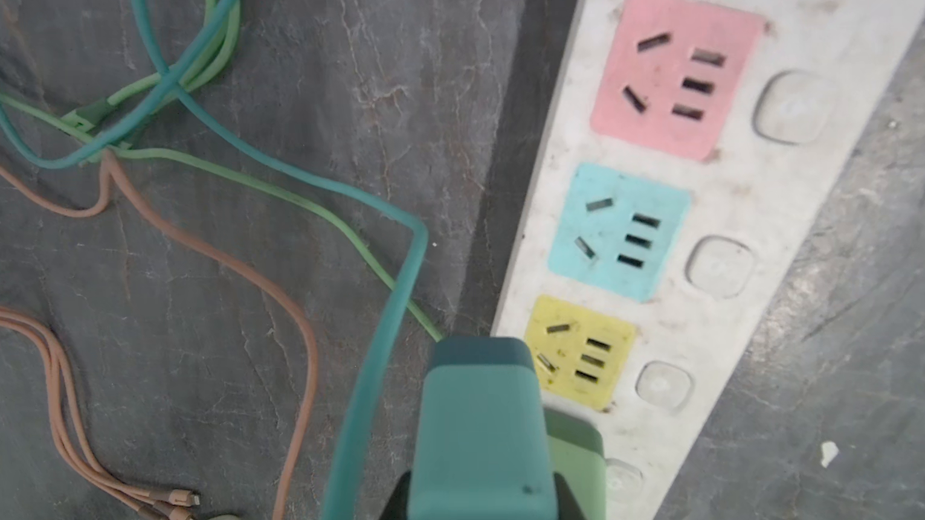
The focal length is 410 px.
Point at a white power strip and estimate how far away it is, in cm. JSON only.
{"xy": [837, 17], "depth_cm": 9.5}
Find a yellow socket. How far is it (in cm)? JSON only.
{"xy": [582, 352], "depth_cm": 13.8}
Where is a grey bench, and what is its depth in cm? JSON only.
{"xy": [348, 49], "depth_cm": 15.5}
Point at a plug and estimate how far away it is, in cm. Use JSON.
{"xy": [483, 442], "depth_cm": 7.6}
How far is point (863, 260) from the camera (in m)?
0.136
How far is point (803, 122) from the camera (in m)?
0.102
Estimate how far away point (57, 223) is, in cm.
22.5
